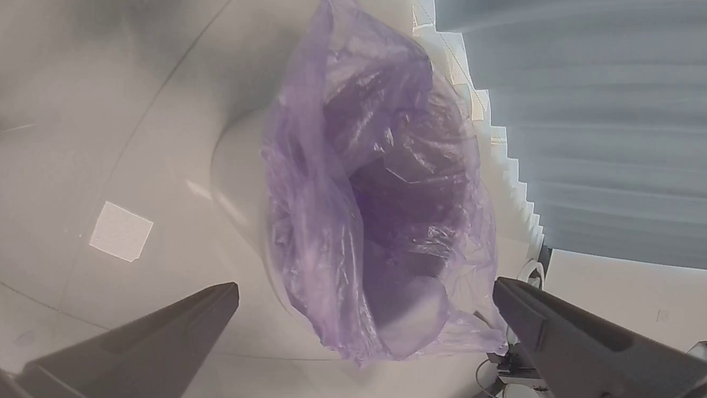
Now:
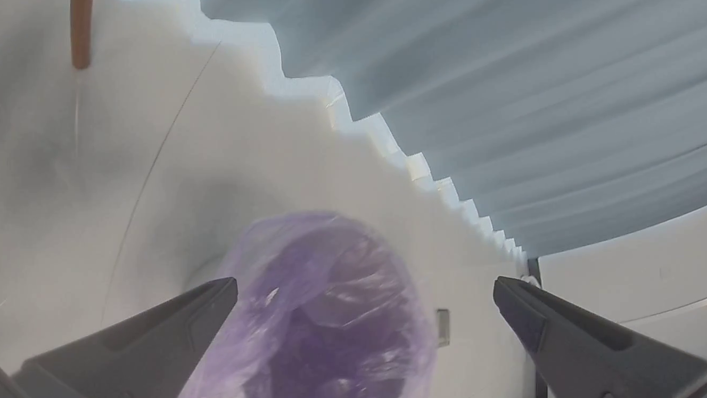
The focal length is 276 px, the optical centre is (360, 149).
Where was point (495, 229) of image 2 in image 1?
[528, 199]
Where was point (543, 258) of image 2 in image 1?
[557, 251]
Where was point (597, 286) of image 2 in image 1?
[597, 298]
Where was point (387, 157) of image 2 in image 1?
[454, 83]
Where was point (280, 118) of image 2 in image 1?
[365, 1]
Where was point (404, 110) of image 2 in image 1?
[488, 35]
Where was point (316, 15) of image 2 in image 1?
out of view
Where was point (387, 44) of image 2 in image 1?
out of view
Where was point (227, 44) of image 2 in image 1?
out of view
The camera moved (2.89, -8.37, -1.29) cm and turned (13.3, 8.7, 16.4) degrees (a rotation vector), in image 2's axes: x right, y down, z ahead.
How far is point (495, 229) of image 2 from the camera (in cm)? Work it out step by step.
In image 1: (528, 199)
Lens distortion: too large to triangulate
Depth by eye ~ 130.3 cm
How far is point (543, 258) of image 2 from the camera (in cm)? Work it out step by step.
In image 1: (557, 251)
Lens distortion: too large to triangulate
Depth by eye ~ 167.9 cm
